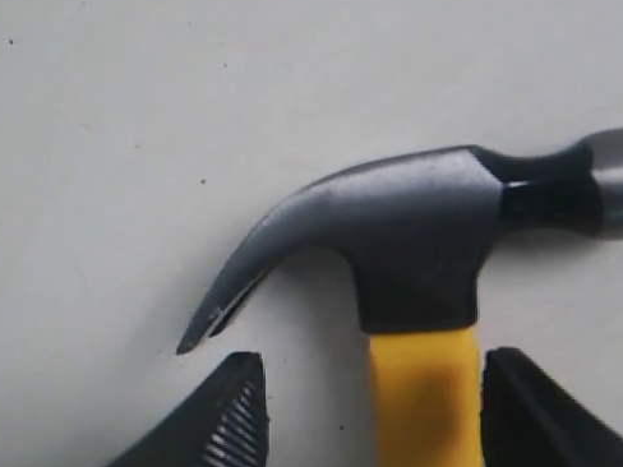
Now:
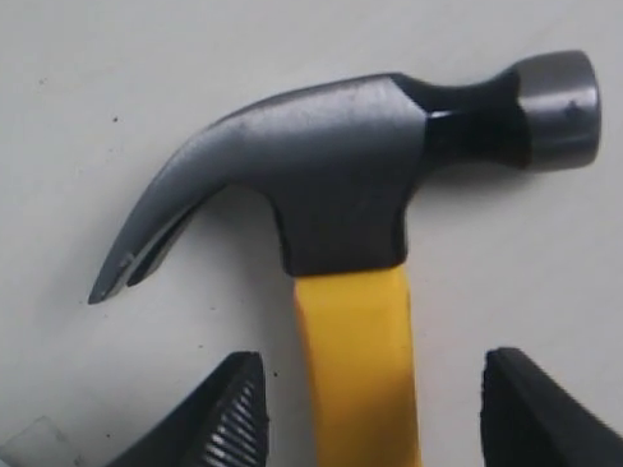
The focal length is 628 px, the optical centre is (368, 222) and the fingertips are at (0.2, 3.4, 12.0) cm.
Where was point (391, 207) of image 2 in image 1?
[466, 269]
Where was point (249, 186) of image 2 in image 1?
[329, 247]
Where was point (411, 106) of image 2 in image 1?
[488, 176]
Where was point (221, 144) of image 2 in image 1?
[308, 207]
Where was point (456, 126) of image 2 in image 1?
[531, 195]
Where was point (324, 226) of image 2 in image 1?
[401, 286]
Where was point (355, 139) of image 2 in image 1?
[433, 204]
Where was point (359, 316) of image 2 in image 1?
[431, 374]
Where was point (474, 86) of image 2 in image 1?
[548, 157]
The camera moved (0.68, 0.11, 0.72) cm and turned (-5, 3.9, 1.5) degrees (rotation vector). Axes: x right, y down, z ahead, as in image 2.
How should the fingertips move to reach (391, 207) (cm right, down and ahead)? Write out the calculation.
In image 1: (466, 269)
Lens distortion: small
Without the rotation = (466, 269) rotated by (5, -3.9, -1.5) degrees = (423, 212)
Parallax in x = 423 - 391 = 32 px
Pixels from centre = 423 - 368 = 55 px
Depth = (focal length * move right - pixels from centre * move ahead) / parallax = (628 * 0.68 - 55 * 0.72) / 32 = (427.04 - 39.6) / 32 = 387.44 / 32 = 12.1 cm
Right of the camera = (x - centre x) * depth / focal length = (391 - 368) * 12.1 / 628 = 0.4 cm
Down from the camera = (y - centre y) * depth / focal length = (207 - 222) * 12.1 / 628 = -0.3 cm
Offset = (right, down, depth) - fingertips = (0.4, -0.3, 12.1) - (0.2, 3.4, 12.0) = (0.2, -3.7, 0.1) cm
Between the fingers? no
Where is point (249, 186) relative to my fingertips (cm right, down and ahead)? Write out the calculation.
In image 1: (329, 247)
Lens distortion: small
Without the rotation = (329, 247) rotated by (5, -3.9, -1.5) degrees = (286, 194)
Parallax in x = 286 - 249 = 37 px
Pixels from centre = 286 - 368 = -82 px
Depth = (focal length * move right - pixels from centre * move ahead) / parallax = (628 * 0.68 - (-82) * 0.72) / 37 = (427.04 - (-59.04)) / 37 = 486.08 / 37 = 13.1 cm
Right of the camera = (x - centre x) * depth / focal length = (249 - 368) * 13.1 / 628 = -2.5 cm
Down from the camera = (y - centre y) * depth / focal length = (186 - 222) * 13.1 / 628 = -0.8 cm
Offset = (right, down, depth) - fingertips = (-2.5, -0.8, 13.1) - (0.2, 3.4, 12.0) = (-2.7, -4.2, 1.1) cm
Between the fingers? no
